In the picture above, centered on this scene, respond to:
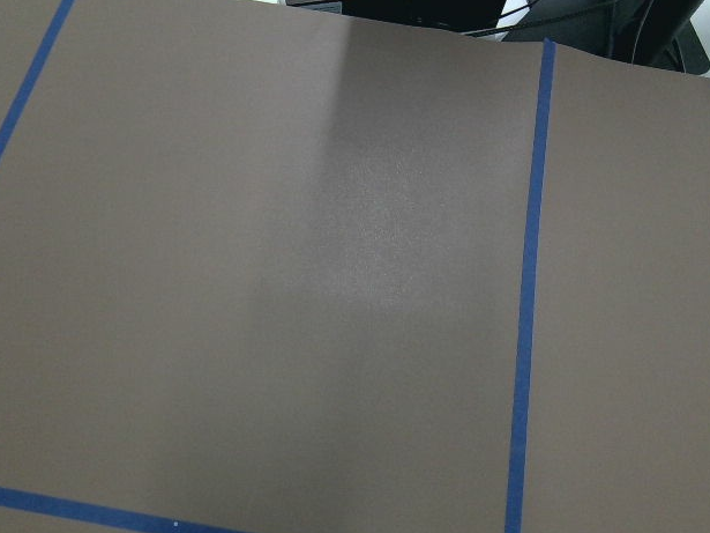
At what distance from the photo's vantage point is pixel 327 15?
448mm

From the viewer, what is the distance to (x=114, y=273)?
1.207ft

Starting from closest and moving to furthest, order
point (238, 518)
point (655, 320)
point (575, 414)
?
point (238, 518) < point (575, 414) < point (655, 320)

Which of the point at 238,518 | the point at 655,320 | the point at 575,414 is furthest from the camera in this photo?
the point at 655,320

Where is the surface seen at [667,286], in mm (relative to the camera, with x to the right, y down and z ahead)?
(225, 14, 382)

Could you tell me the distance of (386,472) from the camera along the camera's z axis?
0.33 m

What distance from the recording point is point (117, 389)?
0.34 m

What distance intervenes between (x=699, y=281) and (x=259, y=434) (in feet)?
1.07

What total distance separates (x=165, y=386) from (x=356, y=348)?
0.413ft

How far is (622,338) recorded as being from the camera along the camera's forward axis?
0.37 metres

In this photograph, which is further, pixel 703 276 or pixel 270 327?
pixel 703 276

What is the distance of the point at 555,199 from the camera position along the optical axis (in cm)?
40.1

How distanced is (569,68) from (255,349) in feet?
1.11

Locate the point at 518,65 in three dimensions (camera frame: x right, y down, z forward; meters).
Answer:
(0.136, -0.167, 0.440)

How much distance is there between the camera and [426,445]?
340mm

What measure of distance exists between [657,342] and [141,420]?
13.74 inches

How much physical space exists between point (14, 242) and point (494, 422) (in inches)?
13.79

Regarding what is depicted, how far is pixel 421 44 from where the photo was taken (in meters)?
0.44

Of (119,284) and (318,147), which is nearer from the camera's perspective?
(119,284)

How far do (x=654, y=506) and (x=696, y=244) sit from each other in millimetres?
190

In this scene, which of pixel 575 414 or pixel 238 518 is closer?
pixel 238 518

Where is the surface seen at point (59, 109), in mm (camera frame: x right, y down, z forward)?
(-227, -121, 408)

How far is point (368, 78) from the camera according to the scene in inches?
16.91
